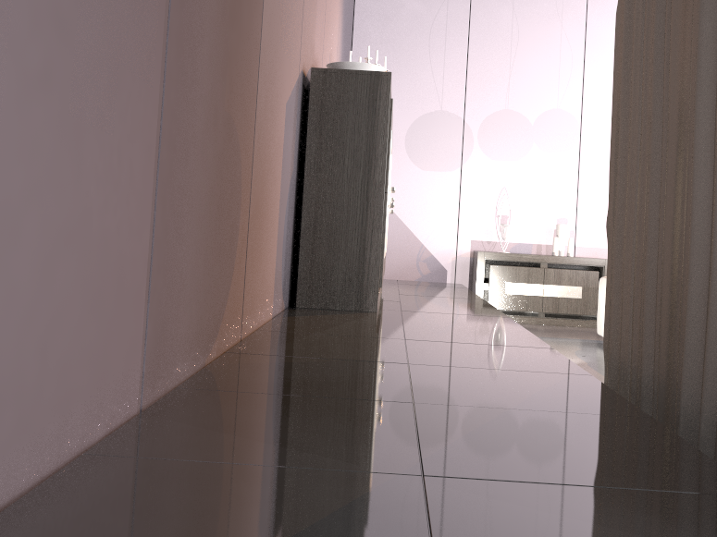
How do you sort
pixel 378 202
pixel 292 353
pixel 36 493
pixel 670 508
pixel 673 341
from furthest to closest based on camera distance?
pixel 378 202, pixel 292 353, pixel 673 341, pixel 670 508, pixel 36 493

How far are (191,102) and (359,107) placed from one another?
1.96 meters

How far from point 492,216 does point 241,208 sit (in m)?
4.79

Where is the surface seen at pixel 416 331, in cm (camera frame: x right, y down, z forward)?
(21, 23, 302)

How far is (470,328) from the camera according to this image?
3212mm

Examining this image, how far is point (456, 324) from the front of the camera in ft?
10.9

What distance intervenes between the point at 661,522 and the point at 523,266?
5591 mm

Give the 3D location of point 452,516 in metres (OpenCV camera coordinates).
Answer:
(0.12, 0.31, 1.05)

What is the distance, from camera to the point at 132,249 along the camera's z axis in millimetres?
1414

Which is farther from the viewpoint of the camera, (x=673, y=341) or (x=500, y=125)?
(x=500, y=125)

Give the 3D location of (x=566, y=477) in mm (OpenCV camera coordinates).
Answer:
(312, 311, 1248)

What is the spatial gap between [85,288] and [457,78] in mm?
6056

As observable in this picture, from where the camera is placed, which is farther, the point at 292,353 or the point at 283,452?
the point at 292,353

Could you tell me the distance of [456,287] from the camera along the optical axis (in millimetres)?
5797

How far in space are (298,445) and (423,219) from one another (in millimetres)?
5696

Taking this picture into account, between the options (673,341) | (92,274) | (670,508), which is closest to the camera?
(670,508)

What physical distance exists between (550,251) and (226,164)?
5.20 metres

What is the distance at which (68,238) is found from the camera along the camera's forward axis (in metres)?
1.13

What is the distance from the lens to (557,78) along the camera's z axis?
22.5 ft

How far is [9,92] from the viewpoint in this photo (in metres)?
0.92

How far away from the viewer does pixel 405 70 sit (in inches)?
272

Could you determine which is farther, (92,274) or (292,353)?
(292,353)

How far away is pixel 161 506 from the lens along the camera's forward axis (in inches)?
40.7
